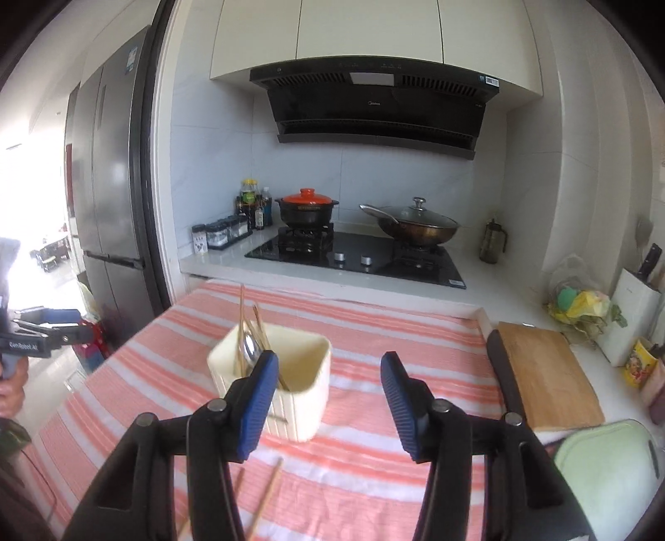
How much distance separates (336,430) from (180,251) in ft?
2.703

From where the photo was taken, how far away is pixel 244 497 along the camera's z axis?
0.810ft

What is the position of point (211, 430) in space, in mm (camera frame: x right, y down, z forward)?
(-35, 42, 62)

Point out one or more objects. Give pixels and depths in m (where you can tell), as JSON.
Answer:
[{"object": "metal spoon", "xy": [252, 348], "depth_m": 0.397}, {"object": "wooden cutting board", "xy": [545, 375]}, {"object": "green board", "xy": [611, 479]}]

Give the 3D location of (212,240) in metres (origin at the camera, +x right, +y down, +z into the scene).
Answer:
(-0.451, -0.183, 0.910)

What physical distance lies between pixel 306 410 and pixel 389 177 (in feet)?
3.467

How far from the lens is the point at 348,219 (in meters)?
1.207

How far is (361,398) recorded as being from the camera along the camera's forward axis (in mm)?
423

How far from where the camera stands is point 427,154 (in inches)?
38.45

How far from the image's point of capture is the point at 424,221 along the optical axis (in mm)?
769

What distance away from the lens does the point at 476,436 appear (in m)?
0.063

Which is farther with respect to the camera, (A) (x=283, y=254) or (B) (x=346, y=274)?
(A) (x=283, y=254)

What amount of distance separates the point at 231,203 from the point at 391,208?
72.9 cm

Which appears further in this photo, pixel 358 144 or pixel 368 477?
pixel 358 144

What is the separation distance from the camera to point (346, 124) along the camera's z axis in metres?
0.919

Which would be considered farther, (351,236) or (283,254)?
(351,236)

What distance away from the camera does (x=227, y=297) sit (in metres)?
0.714

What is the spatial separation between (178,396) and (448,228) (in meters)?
0.868
